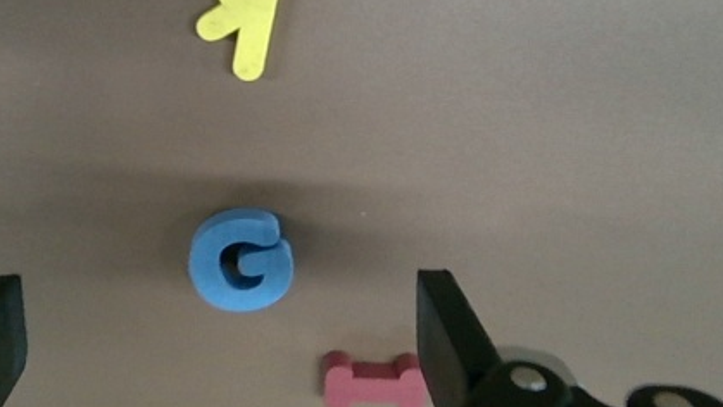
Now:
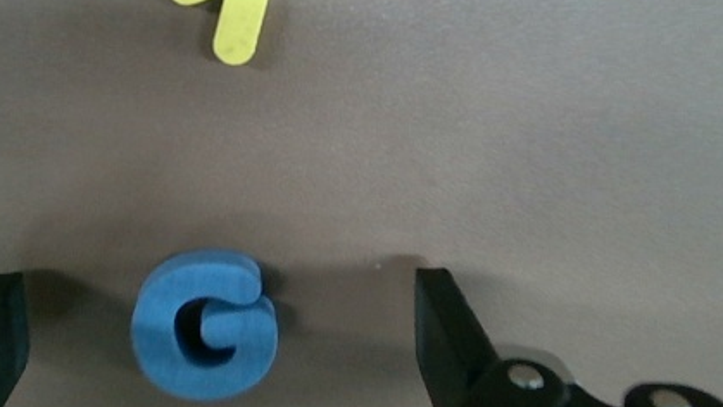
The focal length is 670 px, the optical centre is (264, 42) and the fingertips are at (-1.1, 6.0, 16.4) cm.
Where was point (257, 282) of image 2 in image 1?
[276, 230]
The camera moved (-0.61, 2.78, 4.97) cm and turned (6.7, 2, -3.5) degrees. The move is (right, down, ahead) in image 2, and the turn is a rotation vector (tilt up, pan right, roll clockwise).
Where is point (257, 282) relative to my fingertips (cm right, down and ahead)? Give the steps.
In image 1: (276, 230)
Lens distortion: small
With the camera's turn undone = (276, 230) rotated by (-6.7, -2, 3.5) degrees = (238, 318)
Disparity in y = 318 - 282 = 36 px
Pixels from centre = 318 - 42 = 276 px
Depth = (focal length · move down - pixels from centre · move ahead) / disparity = (670 · 2.78 - 276 · 4.97) / 36 = (1862.6 - 1371.72) / 36 = 490.88 / 36 = 13.6 cm
Right of the camera = (x - centre x) · depth / focal length = (257 - 264) · 13.6 / 670 = -0.1 cm
Down from the camera = (y - centre y) · depth / focal length = (282 - 42) · 13.6 / 670 = 4.9 cm
Offset = (right, down, depth) - fingertips = (-0.1, 4.9, 13.6) - (-1.1, 6.0, 16.4) = (1.0, -1.1, -2.8) cm
Would the fingertips close on that exact spot? maybe
